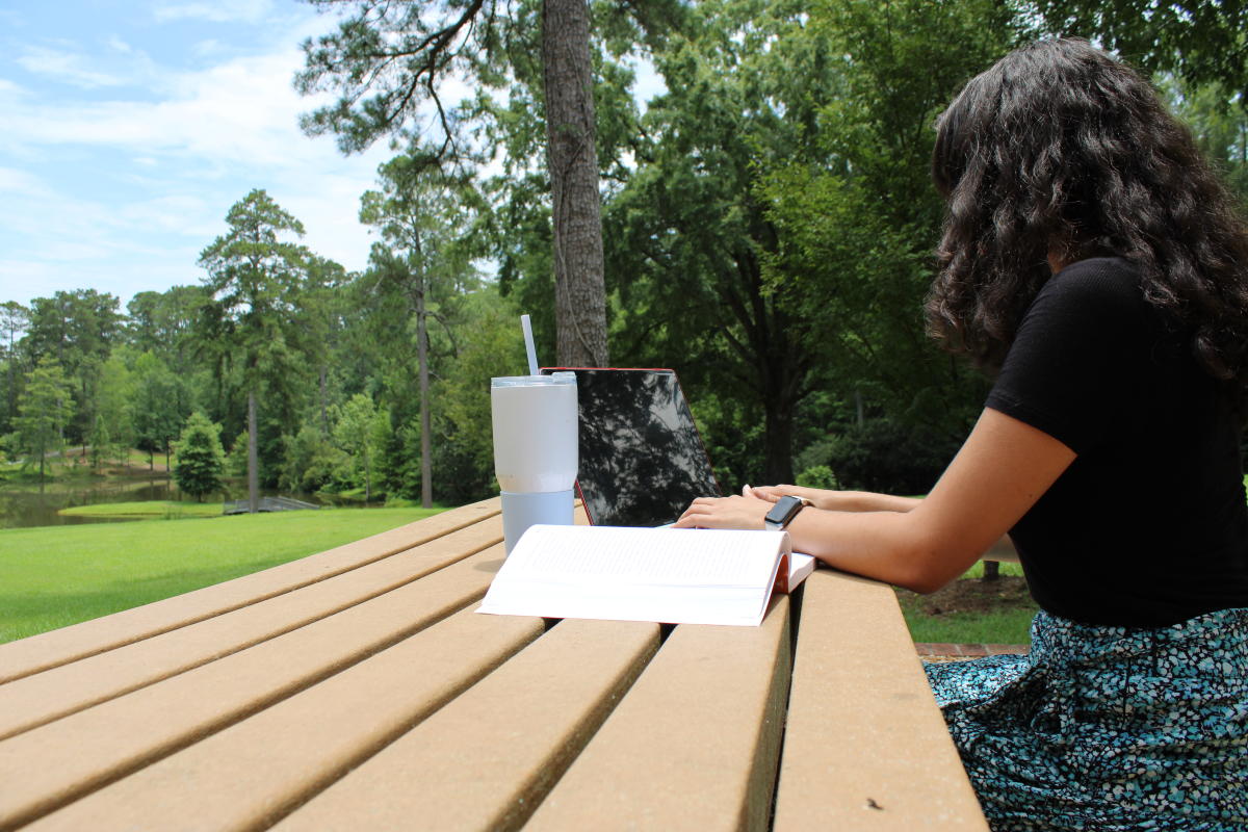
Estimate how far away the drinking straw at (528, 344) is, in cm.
140.6
